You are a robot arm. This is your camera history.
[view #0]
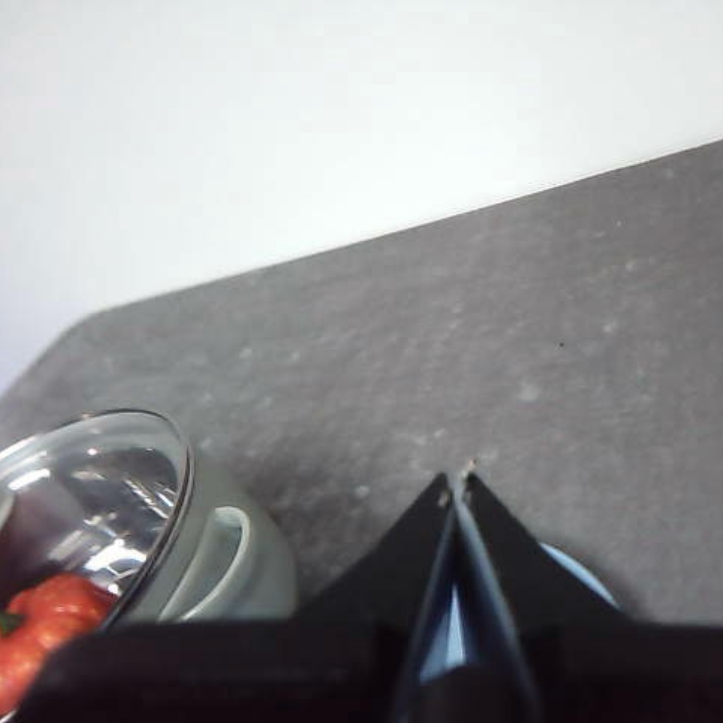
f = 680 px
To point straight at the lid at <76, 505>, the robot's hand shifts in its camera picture down.
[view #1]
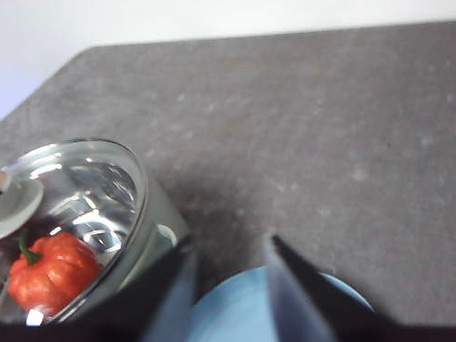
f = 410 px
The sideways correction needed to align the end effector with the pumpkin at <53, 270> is 6.3 inches left.
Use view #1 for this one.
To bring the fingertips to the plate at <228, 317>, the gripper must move 0.1 inches left, 8.3 inches down and 8.0 inches forward.
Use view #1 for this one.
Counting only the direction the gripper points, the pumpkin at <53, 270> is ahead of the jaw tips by 8.0 inches.
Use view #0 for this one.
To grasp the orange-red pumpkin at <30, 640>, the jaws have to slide left.
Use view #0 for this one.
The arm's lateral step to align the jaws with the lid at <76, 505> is 9.9 inches left.
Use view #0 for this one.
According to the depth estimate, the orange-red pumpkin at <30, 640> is 14.2 inches from the camera.
